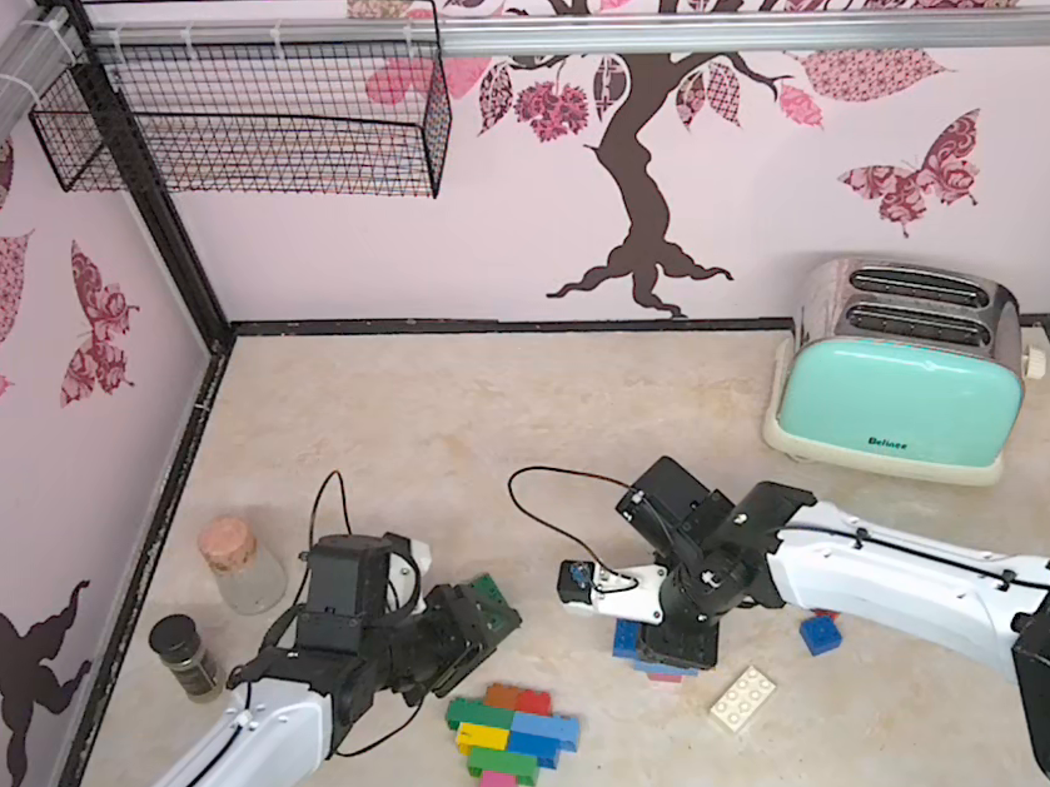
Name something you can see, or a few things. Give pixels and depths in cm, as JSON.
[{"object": "yellow lego brick", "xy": [468, 737], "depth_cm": 85.2}, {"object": "blue 2x3 brick", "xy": [546, 751], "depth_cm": 85.0}, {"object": "mint green toaster", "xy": [912, 369], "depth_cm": 95.7}, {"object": "black wire basket", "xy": [238, 99], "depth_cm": 96.8}, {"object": "small dark labelled bottle", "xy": [174, 637], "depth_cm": 83.8}, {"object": "cork stoppered glass bottle", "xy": [249, 574], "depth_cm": 91.7}]
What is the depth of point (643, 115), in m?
1.06
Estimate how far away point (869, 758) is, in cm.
87.4
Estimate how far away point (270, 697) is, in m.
0.59
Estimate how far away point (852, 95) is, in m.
1.04
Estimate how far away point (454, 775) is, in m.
0.85
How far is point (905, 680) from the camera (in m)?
0.92
